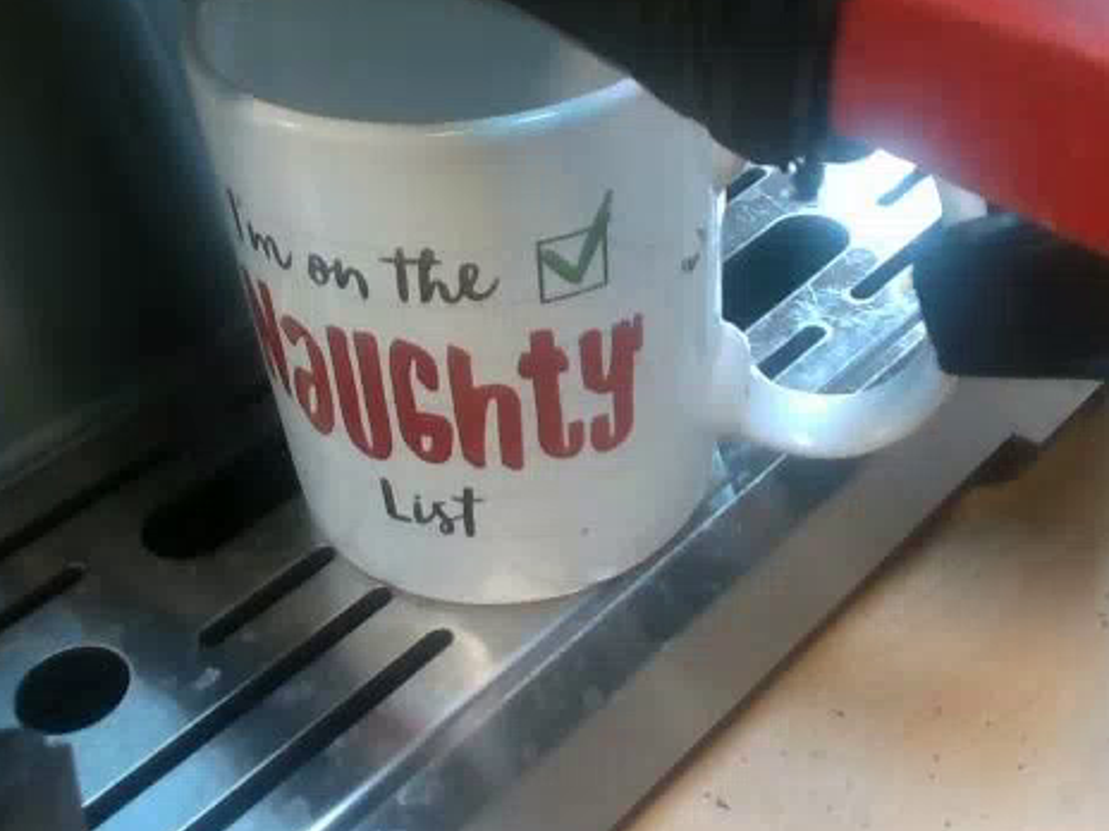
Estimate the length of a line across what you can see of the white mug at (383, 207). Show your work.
True size ≈ 12.1 cm
Endpoints: (194, 24), (693, 507)
Size in the image = √((693 − 194)² + (507 − 24)²) = 694 px
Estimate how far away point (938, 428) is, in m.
0.307
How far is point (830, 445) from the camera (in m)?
0.272
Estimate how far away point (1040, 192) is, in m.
0.118
